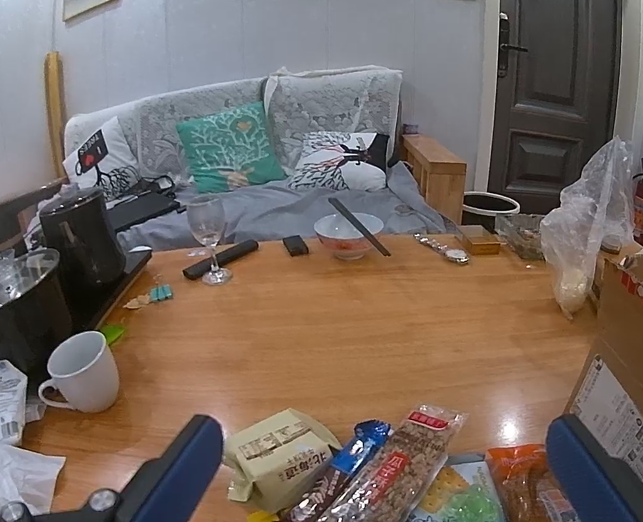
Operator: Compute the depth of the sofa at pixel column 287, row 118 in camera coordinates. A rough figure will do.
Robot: 166 cm
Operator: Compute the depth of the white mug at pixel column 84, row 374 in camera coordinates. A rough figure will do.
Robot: 33 cm
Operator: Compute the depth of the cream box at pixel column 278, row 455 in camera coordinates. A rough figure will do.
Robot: 25 cm
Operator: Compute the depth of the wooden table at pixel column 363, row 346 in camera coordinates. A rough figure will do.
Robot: 44 cm
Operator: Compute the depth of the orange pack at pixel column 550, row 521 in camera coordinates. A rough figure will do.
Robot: 20 cm
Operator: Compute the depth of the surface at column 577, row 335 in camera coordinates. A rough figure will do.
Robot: 42 cm
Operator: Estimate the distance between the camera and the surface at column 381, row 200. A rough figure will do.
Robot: 136 cm
